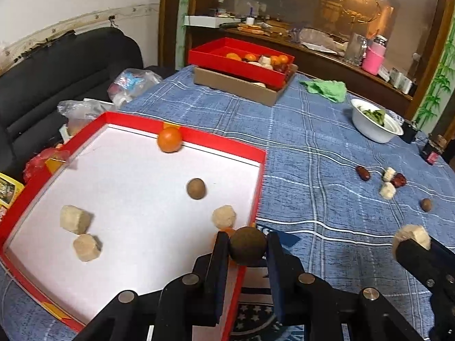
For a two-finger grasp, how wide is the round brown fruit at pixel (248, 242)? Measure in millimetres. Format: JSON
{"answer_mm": 20}
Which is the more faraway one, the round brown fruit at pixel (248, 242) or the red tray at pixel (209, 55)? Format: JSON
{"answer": "red tray"}
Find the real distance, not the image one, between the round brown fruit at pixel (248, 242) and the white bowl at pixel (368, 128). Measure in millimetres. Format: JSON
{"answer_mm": 440}
